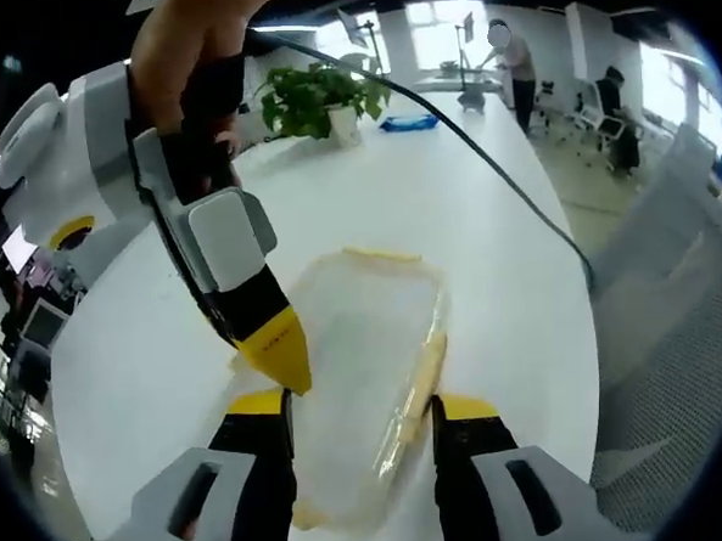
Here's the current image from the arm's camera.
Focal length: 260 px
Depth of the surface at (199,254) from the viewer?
0.072 m
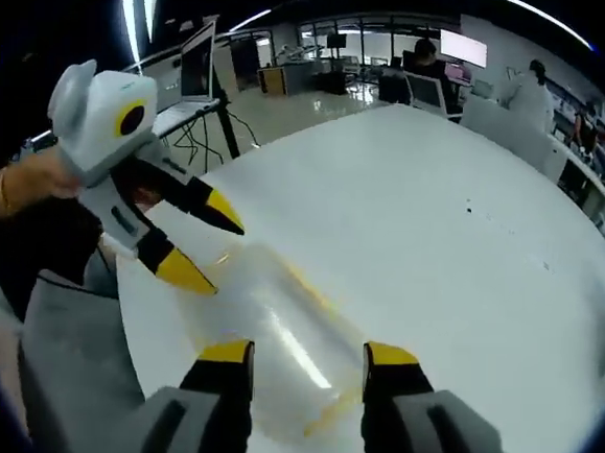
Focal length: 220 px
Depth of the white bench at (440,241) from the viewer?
0.291 m
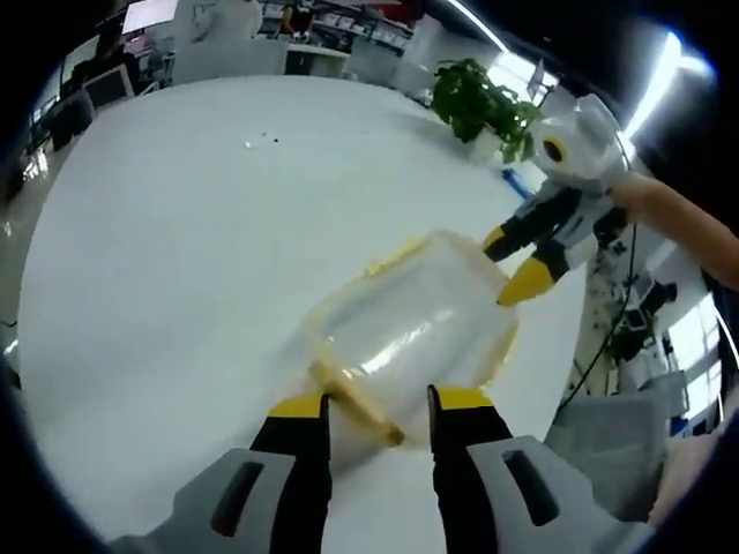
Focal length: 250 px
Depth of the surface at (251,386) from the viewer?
0.151 m
